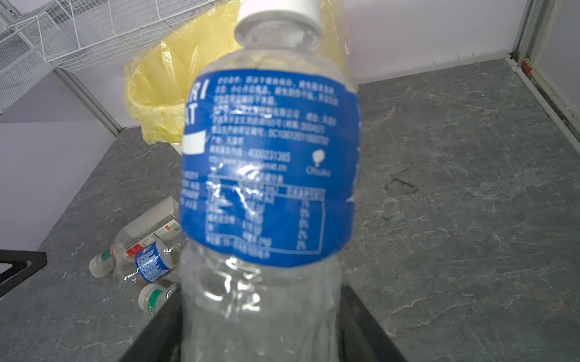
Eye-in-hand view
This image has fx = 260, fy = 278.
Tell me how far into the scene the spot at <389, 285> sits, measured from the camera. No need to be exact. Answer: 39 centimetres.
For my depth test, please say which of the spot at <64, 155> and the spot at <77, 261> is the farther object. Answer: The spot at <64, 155>.
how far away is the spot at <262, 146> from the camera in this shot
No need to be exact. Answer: 6 centimetres.
